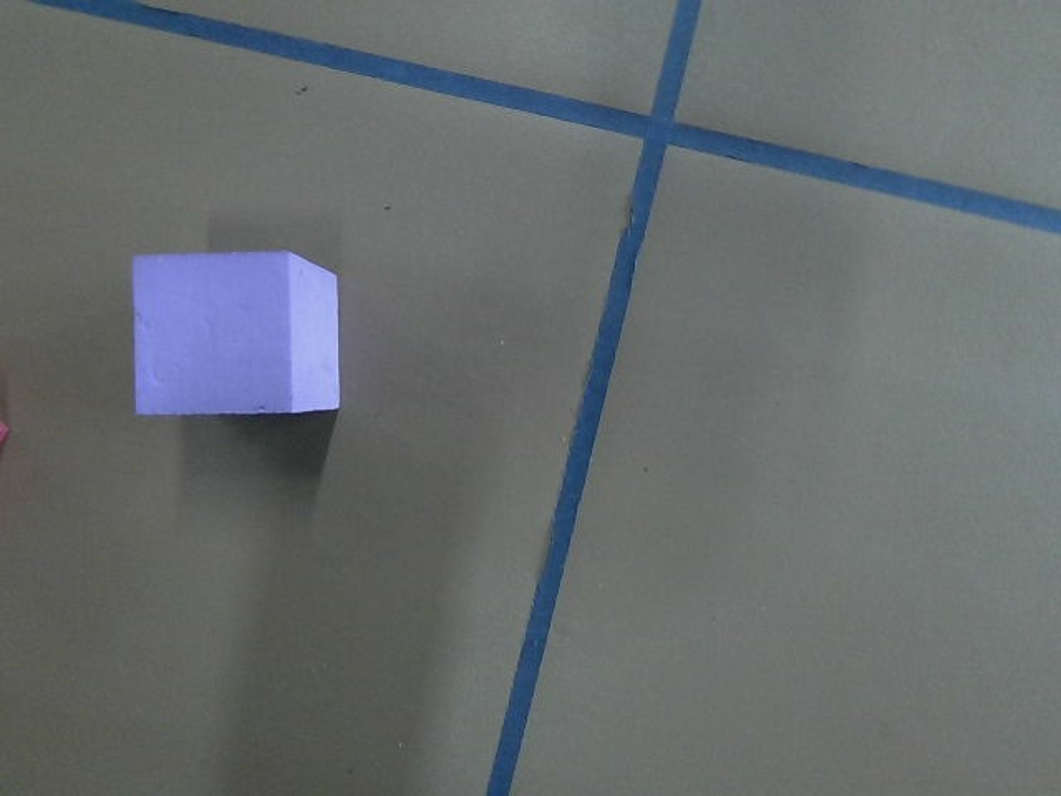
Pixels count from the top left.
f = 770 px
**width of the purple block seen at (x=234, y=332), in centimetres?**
8.2 centimetres.

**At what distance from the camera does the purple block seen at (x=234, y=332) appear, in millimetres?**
283 millimetres.

